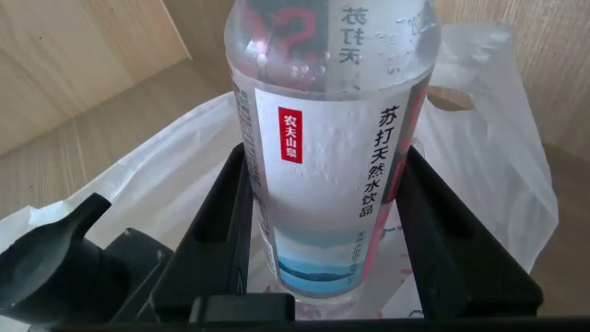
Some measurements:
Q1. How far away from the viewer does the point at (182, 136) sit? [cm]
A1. The depth is 21.0 cm.

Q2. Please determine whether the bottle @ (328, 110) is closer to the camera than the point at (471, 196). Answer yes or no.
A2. yes

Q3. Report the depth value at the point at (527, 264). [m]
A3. I'd say 0.138 m.

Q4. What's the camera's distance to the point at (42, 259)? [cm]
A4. It's roughly 10.0 cm from the lens.

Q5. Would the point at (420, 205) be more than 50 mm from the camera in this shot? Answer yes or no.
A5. yes

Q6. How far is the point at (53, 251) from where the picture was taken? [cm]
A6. Roughly 10.2 cm from the viewpoint.

